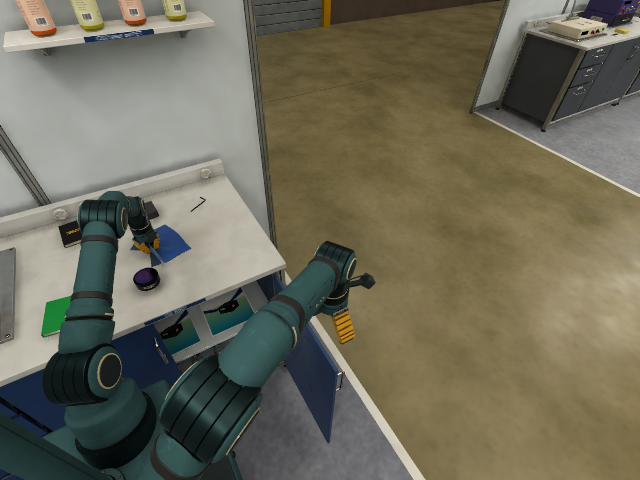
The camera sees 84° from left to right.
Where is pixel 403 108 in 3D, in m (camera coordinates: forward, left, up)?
(4.234, -0.995, 1.567)

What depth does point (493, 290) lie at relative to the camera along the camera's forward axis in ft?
7.60

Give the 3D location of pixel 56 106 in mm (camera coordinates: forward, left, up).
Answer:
(1277, 947, 480)

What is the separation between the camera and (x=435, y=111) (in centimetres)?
419.0

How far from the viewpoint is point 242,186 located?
1912 millimetres

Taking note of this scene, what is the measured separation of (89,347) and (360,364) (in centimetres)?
147.0

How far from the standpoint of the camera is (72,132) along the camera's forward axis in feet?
4.44

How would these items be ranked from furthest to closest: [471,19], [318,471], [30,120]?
[471,19], [318,471], [30,120]

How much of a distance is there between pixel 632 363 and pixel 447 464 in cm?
125.6

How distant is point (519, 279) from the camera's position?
7.826 feet

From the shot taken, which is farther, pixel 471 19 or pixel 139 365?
pixel 471 19

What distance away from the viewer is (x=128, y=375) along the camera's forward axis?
1.27 metres

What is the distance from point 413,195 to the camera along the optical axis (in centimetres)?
302.5

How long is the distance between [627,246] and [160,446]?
3316 millimetres

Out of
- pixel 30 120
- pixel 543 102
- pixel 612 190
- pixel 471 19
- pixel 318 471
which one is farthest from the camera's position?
pixel 471 19

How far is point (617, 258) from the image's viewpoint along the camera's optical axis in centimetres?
253.9

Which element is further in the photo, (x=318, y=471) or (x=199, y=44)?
(x=318, y=471)

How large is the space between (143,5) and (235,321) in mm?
1249

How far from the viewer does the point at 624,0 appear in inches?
141.16

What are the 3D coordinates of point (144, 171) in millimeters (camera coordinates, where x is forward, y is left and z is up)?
(1588, 784, 306)

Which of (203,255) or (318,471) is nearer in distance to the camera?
(203,255)

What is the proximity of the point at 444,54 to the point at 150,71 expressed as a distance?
18.223 feet

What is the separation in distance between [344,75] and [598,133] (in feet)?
10.22
